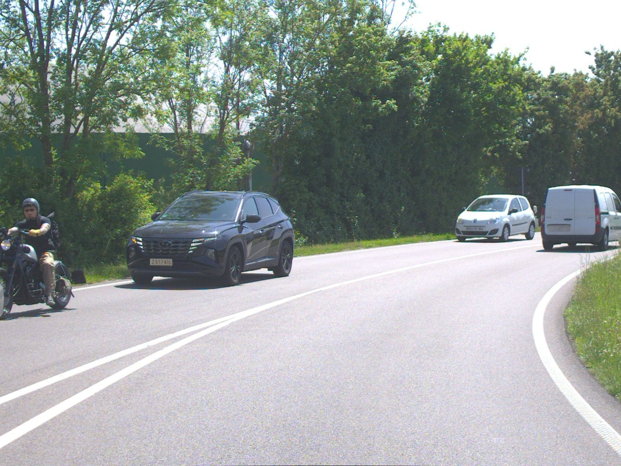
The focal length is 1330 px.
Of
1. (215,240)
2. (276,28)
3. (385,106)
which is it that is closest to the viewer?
(215,240)

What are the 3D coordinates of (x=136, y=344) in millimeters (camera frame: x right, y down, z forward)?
(-1780, 1132, 13639)

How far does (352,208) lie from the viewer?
135ft

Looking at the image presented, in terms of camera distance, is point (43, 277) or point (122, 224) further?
point (122, 224)

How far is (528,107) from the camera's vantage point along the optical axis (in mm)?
51723

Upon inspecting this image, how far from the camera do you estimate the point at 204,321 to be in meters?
16.2

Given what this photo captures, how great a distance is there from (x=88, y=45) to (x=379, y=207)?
16.2m

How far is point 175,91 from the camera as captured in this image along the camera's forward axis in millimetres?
30092

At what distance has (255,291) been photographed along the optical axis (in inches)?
829

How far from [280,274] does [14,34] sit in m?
9.54

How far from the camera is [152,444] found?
8.30 meters

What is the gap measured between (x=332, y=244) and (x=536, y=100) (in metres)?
23.1

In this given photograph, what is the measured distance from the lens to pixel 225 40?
35731 mm

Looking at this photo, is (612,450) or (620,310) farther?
(620,310)

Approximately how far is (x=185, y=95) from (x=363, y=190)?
41.3 feet

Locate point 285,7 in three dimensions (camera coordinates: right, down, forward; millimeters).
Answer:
(-753, -6687, 39622)

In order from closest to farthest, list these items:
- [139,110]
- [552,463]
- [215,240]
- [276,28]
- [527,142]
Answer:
[552,463]
[215,240]
[139,110]
[276,28]
[527,142]

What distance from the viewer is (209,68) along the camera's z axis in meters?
30.5

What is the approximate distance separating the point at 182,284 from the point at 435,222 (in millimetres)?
24786

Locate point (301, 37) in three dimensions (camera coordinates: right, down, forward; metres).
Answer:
(-0.26, -5.70, 39.04)

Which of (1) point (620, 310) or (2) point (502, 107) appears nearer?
(1) point (620, 310)

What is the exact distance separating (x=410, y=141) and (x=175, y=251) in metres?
23.8

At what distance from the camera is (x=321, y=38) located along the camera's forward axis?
139ft
